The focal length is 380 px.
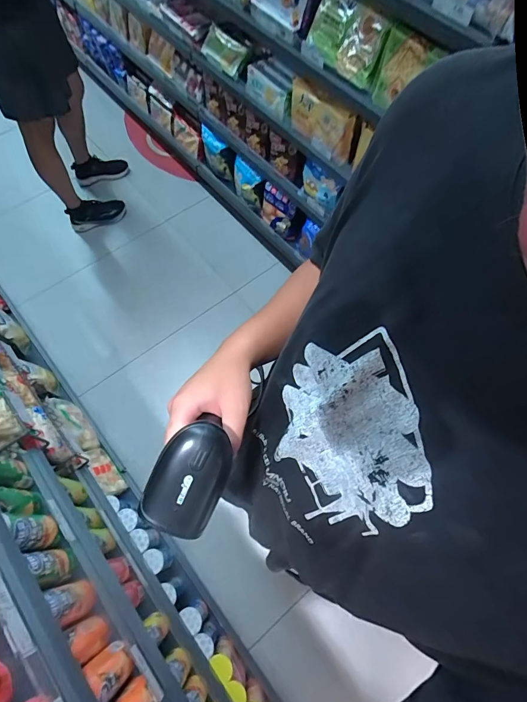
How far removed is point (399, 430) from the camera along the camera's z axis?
0.265m

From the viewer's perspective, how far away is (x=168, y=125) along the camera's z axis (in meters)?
2.136

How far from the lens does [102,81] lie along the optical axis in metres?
2.284

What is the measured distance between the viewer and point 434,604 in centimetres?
23.1

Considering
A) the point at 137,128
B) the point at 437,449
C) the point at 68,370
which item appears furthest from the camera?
the point at 137,128

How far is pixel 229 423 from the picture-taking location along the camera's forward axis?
379mm

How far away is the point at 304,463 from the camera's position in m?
0.371

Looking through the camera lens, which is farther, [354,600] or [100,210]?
[100,210]

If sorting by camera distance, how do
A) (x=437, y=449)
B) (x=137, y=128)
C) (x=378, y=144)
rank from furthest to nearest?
(x=137, y=128), (x=378, y=144), (x=437, y=449)

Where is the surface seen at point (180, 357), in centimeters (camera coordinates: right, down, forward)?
(-40.2, 3.6, 181.4)

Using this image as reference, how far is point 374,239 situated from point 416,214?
3.6 cm

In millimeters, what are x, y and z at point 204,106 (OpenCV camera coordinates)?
(-276, -1127, 1799)

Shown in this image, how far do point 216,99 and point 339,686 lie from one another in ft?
7.612

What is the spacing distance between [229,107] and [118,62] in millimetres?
1080

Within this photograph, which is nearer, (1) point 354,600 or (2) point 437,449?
(2) point 437,449

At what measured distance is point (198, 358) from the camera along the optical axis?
1.873 m

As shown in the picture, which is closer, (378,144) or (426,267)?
(426,267)

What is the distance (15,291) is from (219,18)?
145.4 centimetres

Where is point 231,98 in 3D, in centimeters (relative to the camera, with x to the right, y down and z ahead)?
(-13.9, -107.9, 167.5)

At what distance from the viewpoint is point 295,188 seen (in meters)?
1.645

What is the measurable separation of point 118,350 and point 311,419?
152.0cm

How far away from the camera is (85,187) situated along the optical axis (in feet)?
6.715

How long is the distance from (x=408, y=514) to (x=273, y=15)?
150.1 cm
